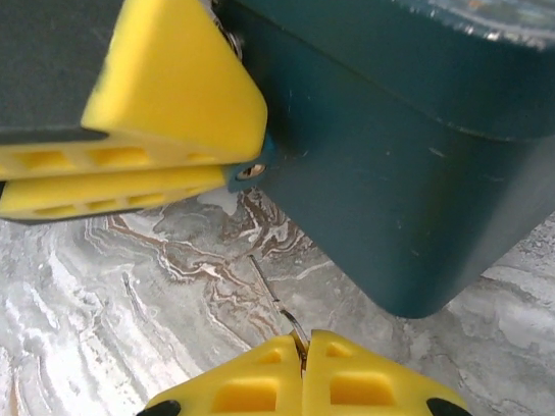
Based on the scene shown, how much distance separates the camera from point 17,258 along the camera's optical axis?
0.193 m

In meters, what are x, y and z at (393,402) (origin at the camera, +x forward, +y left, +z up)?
(0.065, -0.019, -0.032)

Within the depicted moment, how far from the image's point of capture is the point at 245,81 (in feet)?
0.281

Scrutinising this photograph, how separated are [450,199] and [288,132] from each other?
4.9 cm

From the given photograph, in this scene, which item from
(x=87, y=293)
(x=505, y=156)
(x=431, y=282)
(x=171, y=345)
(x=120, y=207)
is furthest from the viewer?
(x=87, y=293)

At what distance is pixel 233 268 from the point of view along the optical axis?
0.534 ft

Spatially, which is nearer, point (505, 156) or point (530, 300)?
point (505, 156)

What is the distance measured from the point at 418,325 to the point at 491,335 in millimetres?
23

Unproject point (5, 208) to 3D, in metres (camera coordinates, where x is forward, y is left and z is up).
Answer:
(0.101, 0.067, 0.000)

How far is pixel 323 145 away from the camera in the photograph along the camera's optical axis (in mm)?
95

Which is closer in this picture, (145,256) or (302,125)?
(302,125)

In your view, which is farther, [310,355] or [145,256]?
[145,256]

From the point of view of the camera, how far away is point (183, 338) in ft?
0.498

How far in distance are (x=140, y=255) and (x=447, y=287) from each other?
0.130m

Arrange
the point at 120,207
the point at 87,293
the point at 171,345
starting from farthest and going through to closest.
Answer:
the point at 87,293
the point at 171,345
the point at 120,207

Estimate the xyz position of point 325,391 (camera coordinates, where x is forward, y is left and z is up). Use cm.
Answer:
(6.7, -0.8, -3.1)

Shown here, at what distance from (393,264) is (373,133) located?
3.5cm

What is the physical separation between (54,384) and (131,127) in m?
0.135

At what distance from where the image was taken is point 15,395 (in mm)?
156

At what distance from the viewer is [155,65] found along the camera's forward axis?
0.067 m

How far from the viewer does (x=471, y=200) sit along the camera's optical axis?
71 mm

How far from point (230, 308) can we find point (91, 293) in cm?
6.4

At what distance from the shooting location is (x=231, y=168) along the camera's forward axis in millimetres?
105
